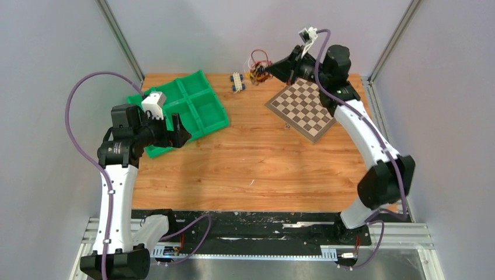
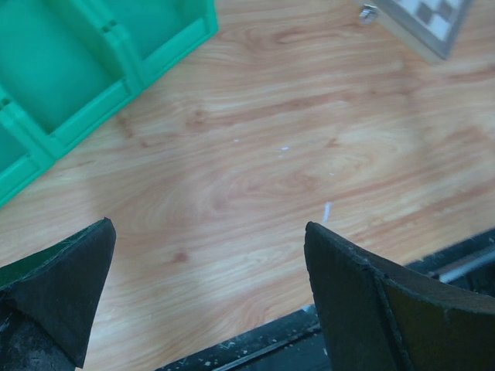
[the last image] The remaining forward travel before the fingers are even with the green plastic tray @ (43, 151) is 15.2 centimeters.
